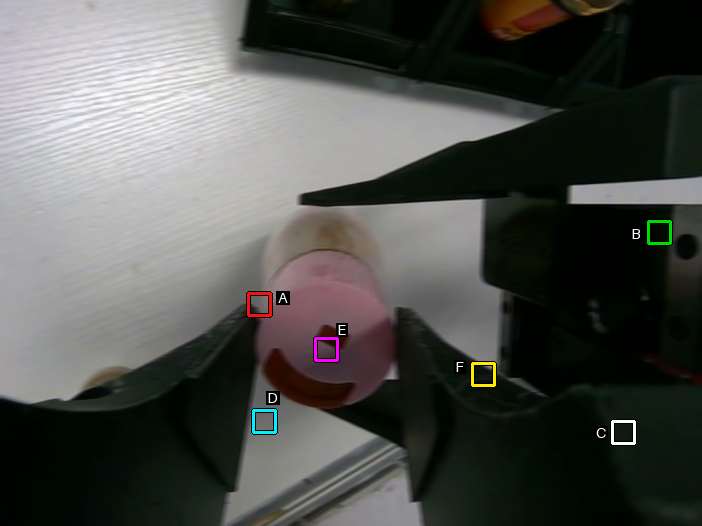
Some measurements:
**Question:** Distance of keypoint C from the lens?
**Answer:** 3.1 centimeters

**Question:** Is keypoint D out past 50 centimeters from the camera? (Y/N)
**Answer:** N

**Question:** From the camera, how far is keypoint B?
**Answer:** 11.5 centimeters

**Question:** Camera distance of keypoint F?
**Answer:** 8.7 centimeters

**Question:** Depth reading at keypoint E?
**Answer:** 13.9 centimeters

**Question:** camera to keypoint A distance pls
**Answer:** 30.4 centimeters

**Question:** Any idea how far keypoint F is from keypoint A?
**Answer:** 23.4 centimeters

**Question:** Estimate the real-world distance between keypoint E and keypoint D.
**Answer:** 20.8 centimeters

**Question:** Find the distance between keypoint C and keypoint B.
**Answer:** 10.9 centimeters

